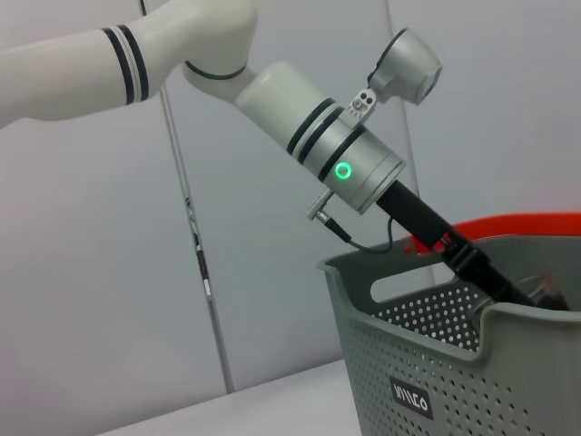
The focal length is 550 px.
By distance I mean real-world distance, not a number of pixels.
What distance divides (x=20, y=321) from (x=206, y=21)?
0.513 metres

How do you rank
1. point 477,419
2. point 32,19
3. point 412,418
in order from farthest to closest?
point 32,19
point 412,418
point 477,419

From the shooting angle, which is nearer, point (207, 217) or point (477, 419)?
point (477, 419)

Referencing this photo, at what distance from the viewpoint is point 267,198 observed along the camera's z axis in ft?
2.647

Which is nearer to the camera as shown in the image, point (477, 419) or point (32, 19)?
point (477, 419)

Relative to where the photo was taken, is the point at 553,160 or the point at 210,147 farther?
the point at 210,147

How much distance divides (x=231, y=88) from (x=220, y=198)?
0.325m

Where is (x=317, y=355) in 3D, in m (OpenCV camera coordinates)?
(0.032, 0.206, 0.837)

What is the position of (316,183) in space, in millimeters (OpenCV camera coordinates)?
(30, -54, 824)

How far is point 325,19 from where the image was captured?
0.813 meters

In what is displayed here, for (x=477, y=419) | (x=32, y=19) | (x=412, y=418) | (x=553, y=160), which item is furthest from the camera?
(x=32, y=19)

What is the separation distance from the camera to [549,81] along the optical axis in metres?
0.606

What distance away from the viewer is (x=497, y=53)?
26.25 inches

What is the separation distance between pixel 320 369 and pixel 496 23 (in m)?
0.520

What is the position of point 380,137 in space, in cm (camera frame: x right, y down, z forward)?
(13.1, -12.7, 84.8)

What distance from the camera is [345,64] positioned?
0.825 meters

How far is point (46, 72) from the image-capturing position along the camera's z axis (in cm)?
39.2

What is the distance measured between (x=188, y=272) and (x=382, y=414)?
15.24 inches

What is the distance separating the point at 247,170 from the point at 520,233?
1.239ft

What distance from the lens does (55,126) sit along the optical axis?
73.0 centimetres

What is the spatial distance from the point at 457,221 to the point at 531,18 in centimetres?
29.0

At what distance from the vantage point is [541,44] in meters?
0.607

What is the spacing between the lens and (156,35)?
0.422 meters
